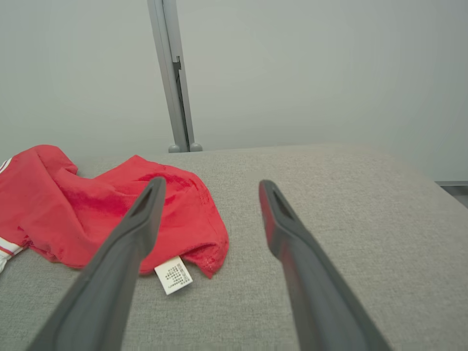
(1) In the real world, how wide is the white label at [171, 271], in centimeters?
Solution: 2.5 cm
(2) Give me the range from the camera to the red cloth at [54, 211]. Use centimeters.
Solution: 26.6 cm
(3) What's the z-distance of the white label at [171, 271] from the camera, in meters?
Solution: 0.222 m
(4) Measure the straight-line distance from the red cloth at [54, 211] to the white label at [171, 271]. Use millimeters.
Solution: 155 mm
